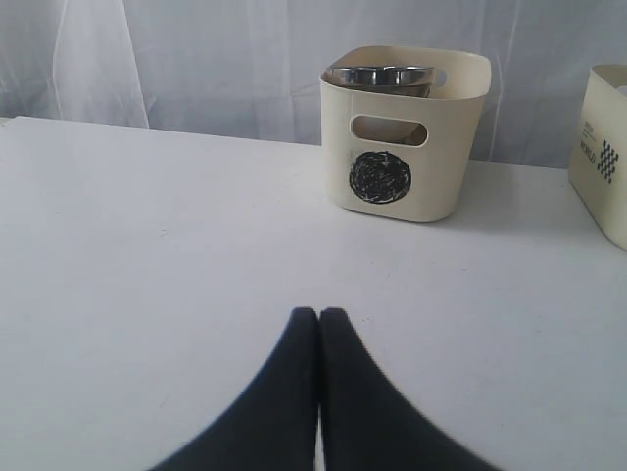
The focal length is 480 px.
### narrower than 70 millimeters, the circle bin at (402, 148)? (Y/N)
N

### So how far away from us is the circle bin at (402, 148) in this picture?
It's 55.0 centimeters away.

